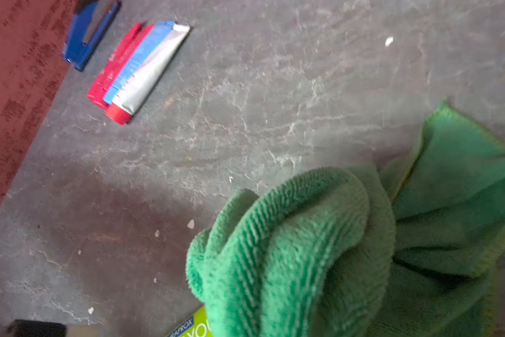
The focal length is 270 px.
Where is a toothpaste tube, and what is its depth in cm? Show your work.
Location: (136, 80)
Opposite edges: (110, 118), (171, 21)
Apparent span = √((171 − 110)² + (118 − 21)²) = 115 px
Actual span ≈ 16.9 cm
Distance = focal length × actual span / apparent span = 270 × 16.9 / 115 = 39.7 cm
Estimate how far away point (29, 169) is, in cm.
51.6
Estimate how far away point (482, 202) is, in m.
0.16
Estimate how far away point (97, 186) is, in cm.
37.8
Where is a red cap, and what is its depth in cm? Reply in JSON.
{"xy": [120, 116], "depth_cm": 37.2}
